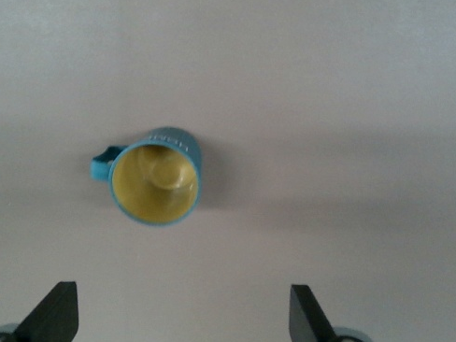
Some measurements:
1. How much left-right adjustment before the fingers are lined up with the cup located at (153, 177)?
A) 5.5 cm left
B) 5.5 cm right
A
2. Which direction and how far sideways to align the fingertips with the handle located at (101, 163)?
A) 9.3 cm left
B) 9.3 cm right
A
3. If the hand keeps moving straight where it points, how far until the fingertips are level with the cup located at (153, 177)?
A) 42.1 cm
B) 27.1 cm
B
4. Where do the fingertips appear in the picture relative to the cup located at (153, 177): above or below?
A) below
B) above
A
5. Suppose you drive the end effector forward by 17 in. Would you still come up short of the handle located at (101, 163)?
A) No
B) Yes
A
